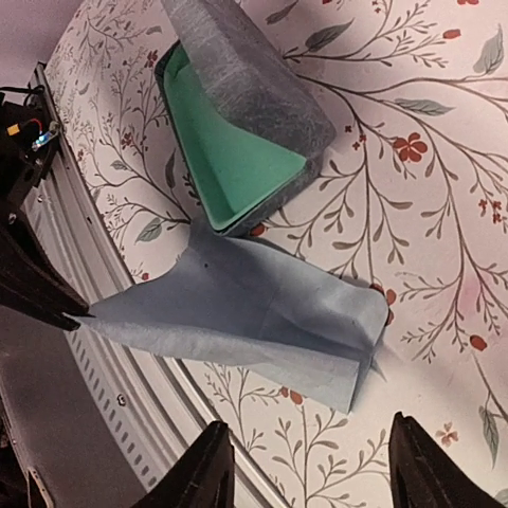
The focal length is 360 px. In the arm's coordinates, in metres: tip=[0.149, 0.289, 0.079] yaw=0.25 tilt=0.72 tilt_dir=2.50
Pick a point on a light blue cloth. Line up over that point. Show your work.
Light blue cloth: at (237, 302)
Spot straight below the gripper: (387, 377)
Error right in the image ≈ -0.080 m
Error up in the image ≈ 0.036 m
Image right, in the arm's axes = (cos(yaw), sin(yaw)) = (cos(0.25), sin(0.25)) = (0.969, 0.247)
Image up, in the arm's axes = (-sin(yaw), cos(yaw)) = (-0.247, 0.969)
Move = error right × image right + error up × image up = -0.080 × (0.969, 0.247) + 0.036 × (-0.247, 0.969) = (-0.086, 0.015) m
Goal = tip + move = (0.149, 0.289) + (-0.086, 0.015) = (0.063, 0.304) m
Length of the move = √((-0.086)² + 0.015²) = 0.087 m
Lined up before the move (within 0.02 m)? 0.087 ≥ 0.02, so no
